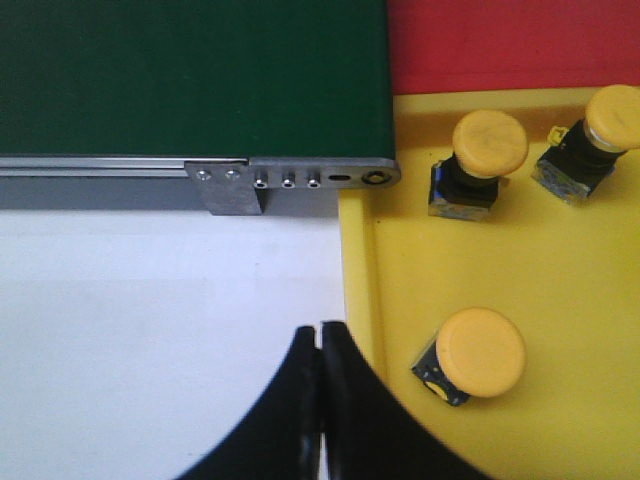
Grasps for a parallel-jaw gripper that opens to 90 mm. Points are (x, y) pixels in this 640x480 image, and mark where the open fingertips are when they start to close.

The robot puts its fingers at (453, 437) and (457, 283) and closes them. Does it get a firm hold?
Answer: Yes

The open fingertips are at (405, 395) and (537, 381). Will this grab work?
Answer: Yes

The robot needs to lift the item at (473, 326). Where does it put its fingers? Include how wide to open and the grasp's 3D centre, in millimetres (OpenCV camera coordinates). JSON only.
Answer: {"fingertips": [[436, 300], [496, 419]], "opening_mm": 60, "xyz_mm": [72, 63, 242]}

